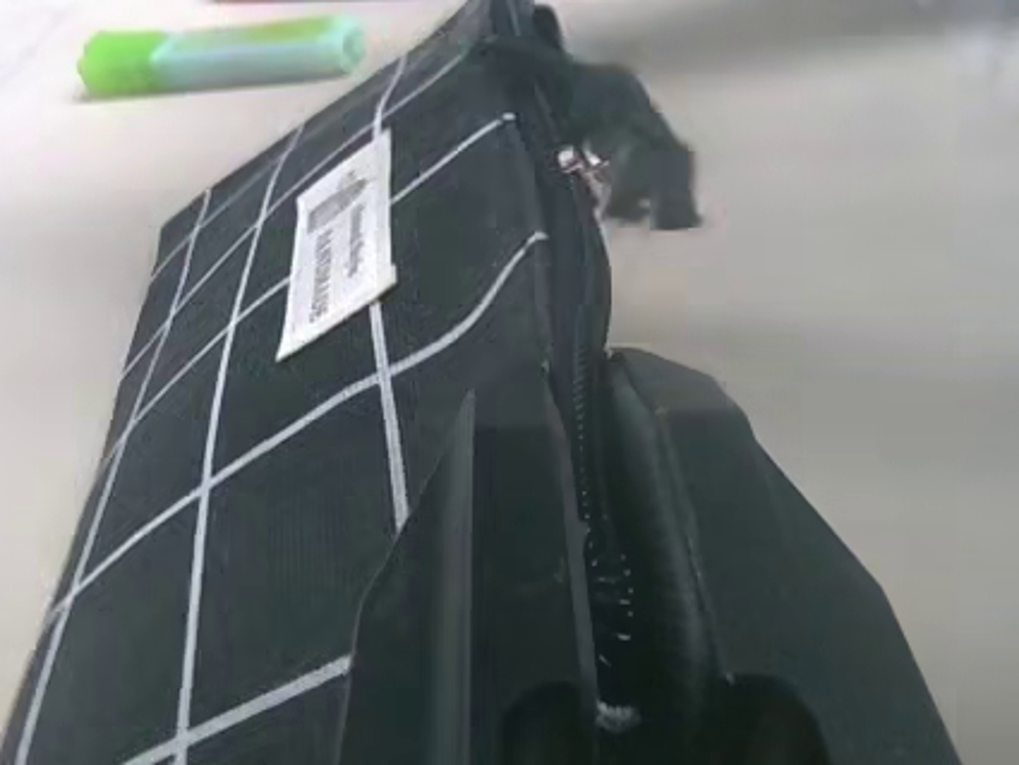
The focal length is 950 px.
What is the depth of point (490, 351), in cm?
11.9
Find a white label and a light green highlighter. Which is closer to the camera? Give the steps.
White label: at (334, 238), depth ≈ 18.1 cm
Light green highlighter: at (219, 53), depth ≈ 38.7 cm
Comparison: 18.1 < 38.7
Closer: white label
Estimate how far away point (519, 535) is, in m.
0.067
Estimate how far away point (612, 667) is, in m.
0.071
